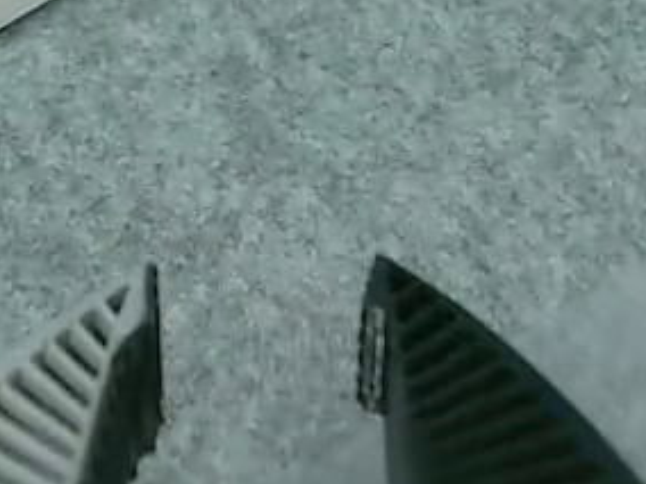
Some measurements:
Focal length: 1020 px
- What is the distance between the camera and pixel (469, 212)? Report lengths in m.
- Around 0.272 metres.
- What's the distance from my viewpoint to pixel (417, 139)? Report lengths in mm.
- Around 275 millimetres.
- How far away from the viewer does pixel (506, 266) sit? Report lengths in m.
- Around 0.269 metres.
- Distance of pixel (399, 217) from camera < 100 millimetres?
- No.
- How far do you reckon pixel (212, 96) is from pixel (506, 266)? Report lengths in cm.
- Around 8.8 centimetres.
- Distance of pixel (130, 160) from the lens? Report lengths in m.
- Around 0.256 metres.
